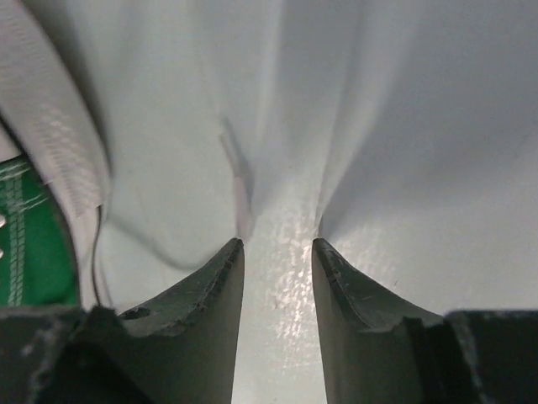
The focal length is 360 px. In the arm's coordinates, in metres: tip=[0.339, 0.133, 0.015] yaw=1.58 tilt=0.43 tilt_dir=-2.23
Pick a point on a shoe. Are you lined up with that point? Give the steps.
Shoe: at (13, 168)
Spot straight below the gripper: (283, 232)
Error right in the picture ≈ -0.087 m
Error up in the picture ≈ 0.038 m
Picture right, in the arm's axes = (cos(yaw), sin(yaw)) = (cos(1.58), sin(1.58)) = (-0.009, 1.000)
Picture up, in the arm's axes = (-sin(yaw), cos(yaw)) = (-1.000, -0.009)
Move = error right × picture right + error up × picture up = -0.087 × (-0.009, 1.000) + 0.038 × (-1.000, -0.009) = (-0.037, -0.087) m
Goal = tip + move = (0.339, 0.133) + (-0.037, -0.087) = (0.302, 0.046) m
Length of the move = √((-0.037)² + (-0.087)²) = 0.095 m
Lined up (within 0.02 m)? 0.095 ≥ 0.02, so no
